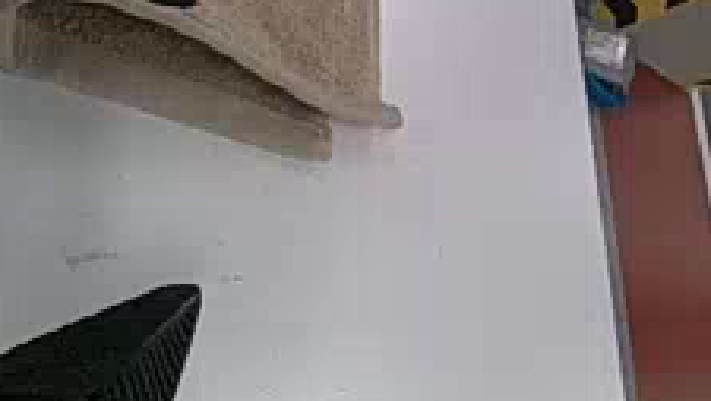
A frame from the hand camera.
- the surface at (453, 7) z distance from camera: 0.388 m
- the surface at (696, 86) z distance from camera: 2.909 m
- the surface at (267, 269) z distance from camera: 0.267 m
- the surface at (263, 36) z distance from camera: 0.272 m
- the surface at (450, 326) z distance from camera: 0.327 m
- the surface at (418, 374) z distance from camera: 0.306 m
